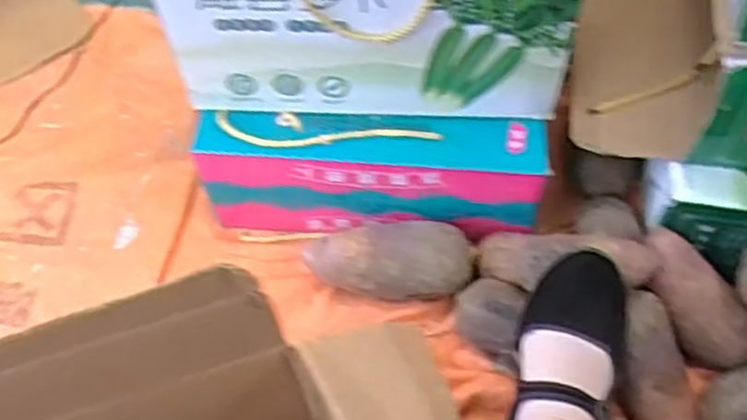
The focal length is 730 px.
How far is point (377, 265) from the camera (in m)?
0.689
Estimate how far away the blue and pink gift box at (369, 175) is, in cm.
74.6
